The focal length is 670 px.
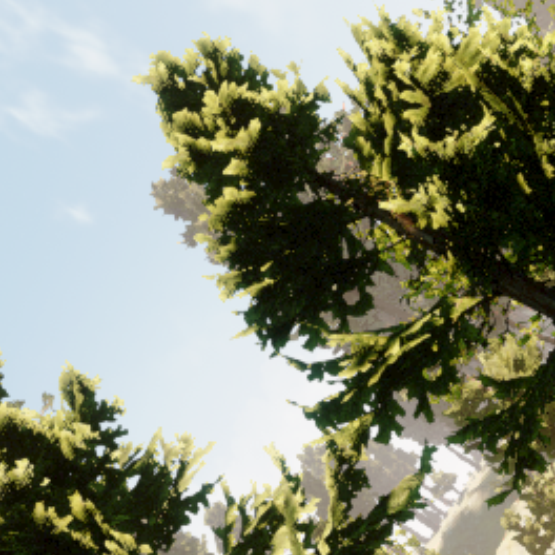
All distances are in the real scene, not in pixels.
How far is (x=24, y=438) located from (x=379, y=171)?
539 centimetres

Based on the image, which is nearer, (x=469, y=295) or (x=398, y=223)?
(x=469, y=295)

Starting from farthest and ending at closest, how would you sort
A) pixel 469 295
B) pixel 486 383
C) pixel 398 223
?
1. pixel 486 383
2. pixel 398 223
3. pixel 469 295

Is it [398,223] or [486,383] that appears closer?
[398,223]

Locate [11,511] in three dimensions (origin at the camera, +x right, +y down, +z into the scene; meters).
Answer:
(-3.42, 3.04, 8.24)

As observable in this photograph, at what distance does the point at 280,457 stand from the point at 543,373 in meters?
3.15

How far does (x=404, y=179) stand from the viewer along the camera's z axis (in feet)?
23.5

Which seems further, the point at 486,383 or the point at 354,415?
the point at 486,383

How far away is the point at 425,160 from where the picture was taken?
17.2 ft

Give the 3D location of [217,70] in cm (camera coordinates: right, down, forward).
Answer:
(-75, -246, 890)

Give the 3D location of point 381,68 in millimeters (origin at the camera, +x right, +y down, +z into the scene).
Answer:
(1003, -1935, 6933)

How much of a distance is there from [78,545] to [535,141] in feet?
20.2

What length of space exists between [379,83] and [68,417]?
21.2ft

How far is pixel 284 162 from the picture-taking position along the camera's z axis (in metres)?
7.65

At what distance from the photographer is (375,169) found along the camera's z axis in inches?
328

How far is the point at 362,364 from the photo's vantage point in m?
6.39

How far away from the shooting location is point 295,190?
817cm

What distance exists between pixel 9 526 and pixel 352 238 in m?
5.38

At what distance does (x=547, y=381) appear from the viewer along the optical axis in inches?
265

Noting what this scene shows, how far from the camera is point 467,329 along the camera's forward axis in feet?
23.4

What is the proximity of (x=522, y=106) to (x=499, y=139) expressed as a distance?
2.48 feet

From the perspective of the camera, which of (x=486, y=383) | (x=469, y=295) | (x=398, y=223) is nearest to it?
(x=469, y=295)

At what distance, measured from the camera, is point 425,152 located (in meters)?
5.25
